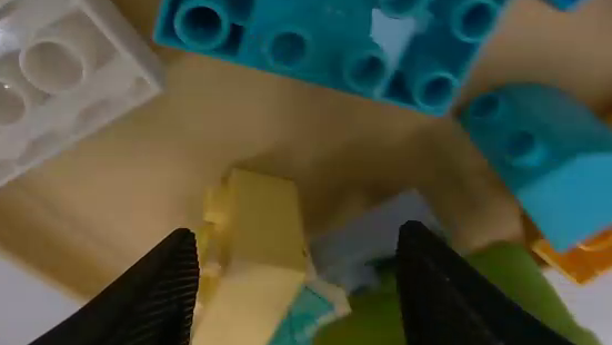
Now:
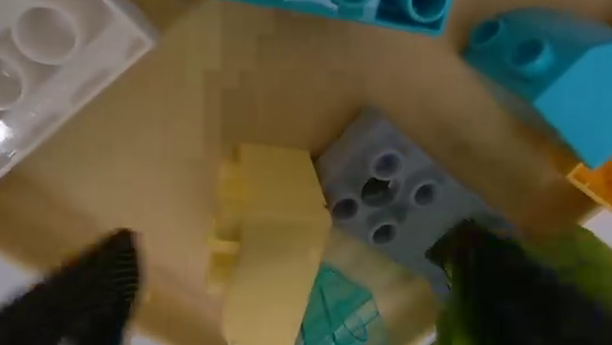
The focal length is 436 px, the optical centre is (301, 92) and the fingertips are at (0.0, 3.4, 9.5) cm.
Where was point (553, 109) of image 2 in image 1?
[532, 202]
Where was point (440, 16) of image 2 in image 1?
[444, 106]
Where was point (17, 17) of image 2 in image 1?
[27, 50]
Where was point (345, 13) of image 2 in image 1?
[355, 91]
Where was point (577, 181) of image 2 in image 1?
[540, 251]
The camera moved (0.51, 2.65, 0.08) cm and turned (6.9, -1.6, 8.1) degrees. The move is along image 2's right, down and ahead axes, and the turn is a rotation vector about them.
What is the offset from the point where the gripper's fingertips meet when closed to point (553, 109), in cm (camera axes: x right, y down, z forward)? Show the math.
Match in image 1: (532, 202)
Lens distortion: small
Without the rotation = (532, 202) rotated by (-6.9, 1.6, -8.1) degrees = (574, 225)
Shift in y = 225 - 109 = 116 px
Pixels from centre = 225 - 92 = 133 px
Depth = (focal length · move down - pixels from centre · move ahead) / shift = (436 · 2.65 - 133 · 0.08) / 116 = (1155.4 - 10.64) / 116 = 1144.76 / 116 = 9.9 cm
Right of the camera = (x - centre x) · depth / focal length = (553 - 301) · 9.9 / 436 = 5.7 cm
Down from the camera = (y - centre y) · depth / focal length = (109 - 92) · 9.9 / 436 = 0.4 cm
From the fingertips = (right, down, depth) - fingertips = (5.7, 0.4, 9.9) - (0.0, 3.4, 9.5) = (5.7, -3.0, 0.4) cm
Is that point where the fingertips would close? no
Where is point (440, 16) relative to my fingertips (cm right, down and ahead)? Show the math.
Match in image 1: (444, 106)
Lens distortion: small
Without the rotation = (444, 106) rotated by (-6.9, 1.6, -8.1) degrees = (463, 138)
Shift in y = 138 - 16 = 122 px
Pixels from centre = 138 - 92 = 46 px
Depth = (focal length · move down - pixels from centre · move ahead) / shift = (436 · 2.65 - 46 · 0.08) / 122 = (1155.4 - 3.68) / 122 = 1151.72 / 122 = 9.4 cm
Right of the camera = (x - centre x) · depth / focal length = (440 - 301) · 9.4 / 436 = 3.0 cm
Down from the camera = (y - centre y) · depth / focal length = (16 - 92) · 9.4 / 436 = -1.6 cm
From the fingertips = (right, down, depth) - fingertips = (3.0, -1.6, 9.4) - (0.0, 3.4, 9.5) = (3.0, -5.0, -0.1) cm
Is that point where the fingertips would close? no
